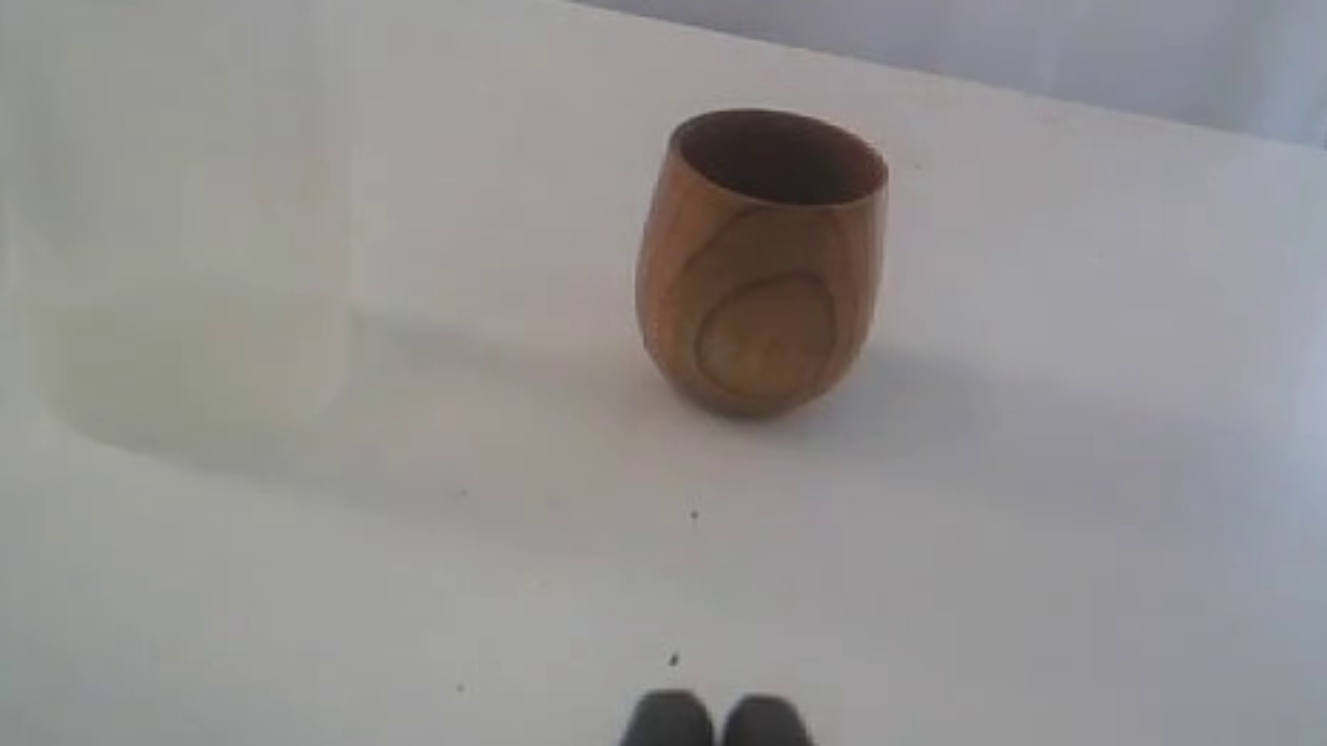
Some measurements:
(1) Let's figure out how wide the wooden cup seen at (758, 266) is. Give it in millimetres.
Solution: 69 mm
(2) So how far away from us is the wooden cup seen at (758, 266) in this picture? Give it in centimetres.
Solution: 39.1 cm
